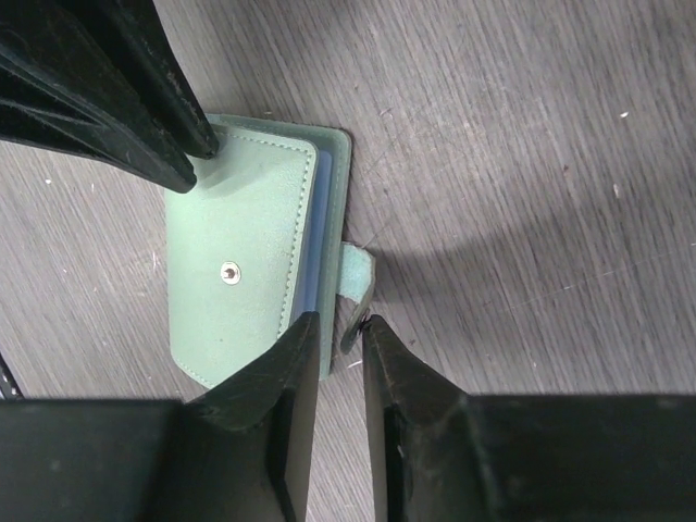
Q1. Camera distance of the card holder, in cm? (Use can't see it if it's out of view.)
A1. ~17.2 centimetres.

